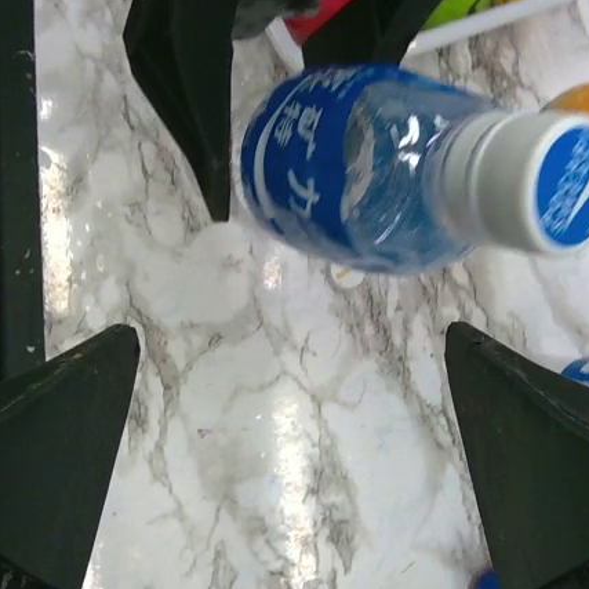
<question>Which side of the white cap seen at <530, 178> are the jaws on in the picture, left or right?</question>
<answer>Left.</answer>
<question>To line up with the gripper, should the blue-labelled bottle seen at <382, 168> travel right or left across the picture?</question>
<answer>Left.</answer>
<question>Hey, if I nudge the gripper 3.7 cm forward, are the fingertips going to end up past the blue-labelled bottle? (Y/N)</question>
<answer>Y.</answer>
